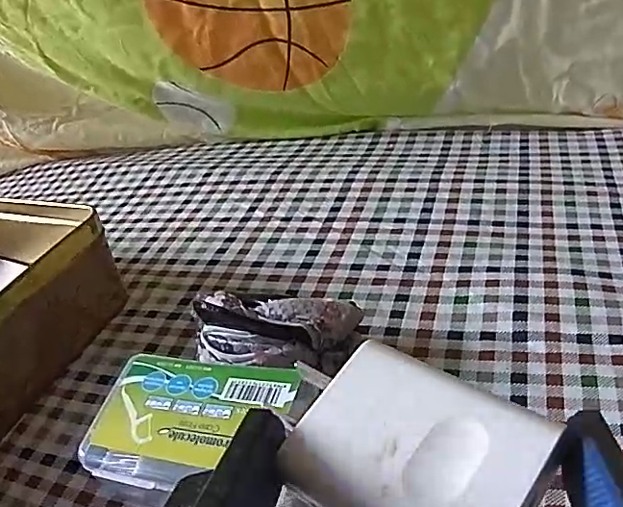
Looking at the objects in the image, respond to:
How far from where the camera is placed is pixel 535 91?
389 millimetres

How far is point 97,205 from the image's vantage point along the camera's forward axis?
430mm

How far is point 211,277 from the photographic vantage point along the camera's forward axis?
12.31 inches

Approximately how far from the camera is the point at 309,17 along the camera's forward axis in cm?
38.5

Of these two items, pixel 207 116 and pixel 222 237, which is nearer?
pixel 222 237

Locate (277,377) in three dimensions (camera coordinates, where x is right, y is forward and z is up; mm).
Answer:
(-12, 194, -41)

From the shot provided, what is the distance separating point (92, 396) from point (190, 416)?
0.08 meters

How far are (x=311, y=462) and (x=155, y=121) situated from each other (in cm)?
42.2

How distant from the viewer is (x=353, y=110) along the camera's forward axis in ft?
1.41

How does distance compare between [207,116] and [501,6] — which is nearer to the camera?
[501,6]

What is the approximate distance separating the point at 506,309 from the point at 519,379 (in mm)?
43

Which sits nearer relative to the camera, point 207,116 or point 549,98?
point 549,98

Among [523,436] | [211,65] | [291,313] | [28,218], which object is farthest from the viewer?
[211,65]

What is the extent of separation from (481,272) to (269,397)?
134mm

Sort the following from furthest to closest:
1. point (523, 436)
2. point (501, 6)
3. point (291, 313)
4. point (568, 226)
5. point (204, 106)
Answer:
point (204, 106) > point (501, 6) > point (568, 226) > point (291, 313) > point (523, 436)

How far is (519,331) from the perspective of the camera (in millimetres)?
233

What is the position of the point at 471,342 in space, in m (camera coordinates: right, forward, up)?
(0.065, 0.234, -0.036)

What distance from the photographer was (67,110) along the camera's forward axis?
487 millimetres

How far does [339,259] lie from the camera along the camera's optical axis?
1.005 ft

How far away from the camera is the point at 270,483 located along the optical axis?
106 millimetres

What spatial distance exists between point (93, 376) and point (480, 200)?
0.761 feet

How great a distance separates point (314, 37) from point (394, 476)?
0.35 meters

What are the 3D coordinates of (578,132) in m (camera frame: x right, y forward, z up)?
(0.193, 0.395, 0.091)
